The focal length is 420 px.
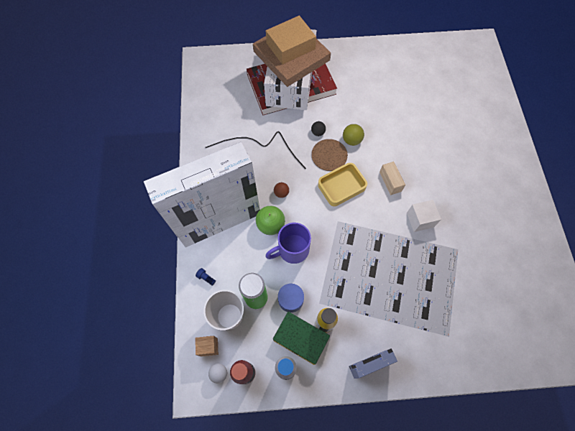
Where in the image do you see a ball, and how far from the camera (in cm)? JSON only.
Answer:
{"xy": [318, 128], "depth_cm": 109.3}

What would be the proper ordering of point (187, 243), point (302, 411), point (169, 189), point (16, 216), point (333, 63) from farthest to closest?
point (16, 216)
point (302, 411)
point (333, 63)
point (187, 243)
point (169, 189)

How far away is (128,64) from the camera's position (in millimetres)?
1992

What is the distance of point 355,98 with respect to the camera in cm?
117.3

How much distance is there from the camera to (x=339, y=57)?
1.229 metres

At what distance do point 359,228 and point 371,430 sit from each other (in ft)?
2.601

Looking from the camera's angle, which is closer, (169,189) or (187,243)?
(169,189)

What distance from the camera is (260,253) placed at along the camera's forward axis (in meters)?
1.003

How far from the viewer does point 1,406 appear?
1.431 m

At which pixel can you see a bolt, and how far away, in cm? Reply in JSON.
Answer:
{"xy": [205, 276], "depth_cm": 96.1}

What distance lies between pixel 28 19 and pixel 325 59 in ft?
6.073

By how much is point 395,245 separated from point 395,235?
0.079 feet

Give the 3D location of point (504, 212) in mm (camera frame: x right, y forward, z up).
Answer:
(544, 1041, 8)

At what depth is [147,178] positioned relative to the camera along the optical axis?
1.760 meters

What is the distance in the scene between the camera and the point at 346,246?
1009mm

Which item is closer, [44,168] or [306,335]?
[306,335]

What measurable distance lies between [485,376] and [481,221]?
0.363 meters

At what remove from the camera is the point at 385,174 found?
104.7 cm

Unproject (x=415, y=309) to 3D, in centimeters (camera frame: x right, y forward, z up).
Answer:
(29.2, 95.1, -21.6)

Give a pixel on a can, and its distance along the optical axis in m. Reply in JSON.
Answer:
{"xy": [253, 290], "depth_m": 0.834}
